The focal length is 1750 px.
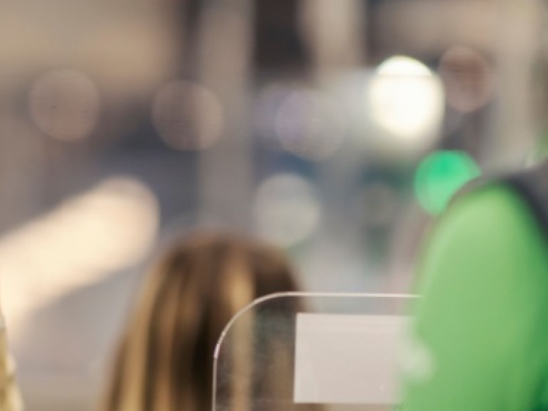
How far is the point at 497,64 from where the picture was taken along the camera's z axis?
6707 millimetres

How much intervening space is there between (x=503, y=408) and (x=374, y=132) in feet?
22.4

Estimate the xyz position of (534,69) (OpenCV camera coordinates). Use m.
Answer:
(0.74, -0.39, 5.12)

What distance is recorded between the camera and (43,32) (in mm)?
11716

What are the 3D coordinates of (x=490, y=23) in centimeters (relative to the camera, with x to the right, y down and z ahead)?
(81, -69, 673)

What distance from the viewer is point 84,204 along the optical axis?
1168 centimetres

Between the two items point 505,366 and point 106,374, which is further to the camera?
point 106,374

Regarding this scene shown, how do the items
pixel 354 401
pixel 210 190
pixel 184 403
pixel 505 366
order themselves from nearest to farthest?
1. pixel 505 366
2. pixel 354 401
3. pixel 184 403
4. pixel 210 190

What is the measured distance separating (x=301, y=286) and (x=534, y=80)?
2.15m

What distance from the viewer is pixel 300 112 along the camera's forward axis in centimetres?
900

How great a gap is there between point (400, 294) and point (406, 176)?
619cm

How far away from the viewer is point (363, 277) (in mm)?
7816

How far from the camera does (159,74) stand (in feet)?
39.6

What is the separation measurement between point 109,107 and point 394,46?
4922 mm

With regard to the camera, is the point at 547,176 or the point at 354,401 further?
the point at 354,401

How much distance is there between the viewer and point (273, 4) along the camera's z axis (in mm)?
9141

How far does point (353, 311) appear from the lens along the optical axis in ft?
4.12

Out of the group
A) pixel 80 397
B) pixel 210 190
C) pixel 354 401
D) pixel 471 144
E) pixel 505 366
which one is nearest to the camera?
pixel 505 366

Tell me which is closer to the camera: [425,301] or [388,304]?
[425,301]

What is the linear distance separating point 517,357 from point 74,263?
9901mm

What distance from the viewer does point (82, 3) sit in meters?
11.9

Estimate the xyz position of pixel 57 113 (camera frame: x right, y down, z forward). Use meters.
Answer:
(-1.47, -0.63, 11.87)

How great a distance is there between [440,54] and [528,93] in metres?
1.44
